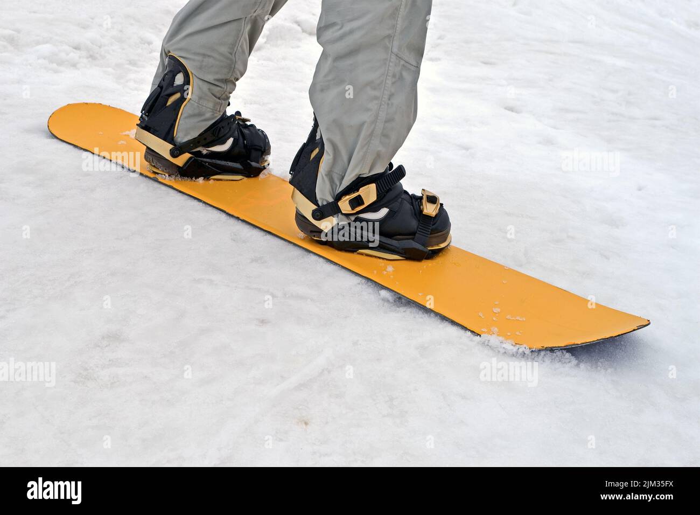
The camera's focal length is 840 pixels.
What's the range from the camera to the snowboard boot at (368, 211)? About 1.67 m.
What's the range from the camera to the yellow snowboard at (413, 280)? About 1.62 m.
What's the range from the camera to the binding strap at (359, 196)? About 1.64 m.
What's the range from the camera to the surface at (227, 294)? About 1.51 m.
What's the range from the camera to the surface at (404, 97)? About 1.57 m.
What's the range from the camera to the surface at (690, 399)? About 1.40 m.
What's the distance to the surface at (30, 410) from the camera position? About 1.24 m.
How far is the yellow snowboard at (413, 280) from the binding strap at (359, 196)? About 0.19 m.
